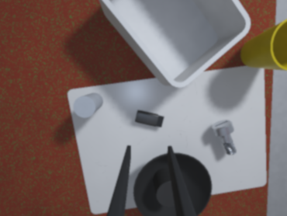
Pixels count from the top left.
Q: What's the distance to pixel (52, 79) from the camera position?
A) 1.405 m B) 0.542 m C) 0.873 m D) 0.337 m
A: D
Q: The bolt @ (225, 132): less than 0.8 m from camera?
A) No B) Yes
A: B
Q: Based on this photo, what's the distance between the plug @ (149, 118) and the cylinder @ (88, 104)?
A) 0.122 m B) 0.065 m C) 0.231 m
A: A
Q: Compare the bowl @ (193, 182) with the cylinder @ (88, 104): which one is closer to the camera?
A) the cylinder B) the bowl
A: A
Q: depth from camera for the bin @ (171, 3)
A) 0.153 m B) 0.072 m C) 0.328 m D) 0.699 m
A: C
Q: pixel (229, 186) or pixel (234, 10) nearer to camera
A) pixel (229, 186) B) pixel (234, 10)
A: B
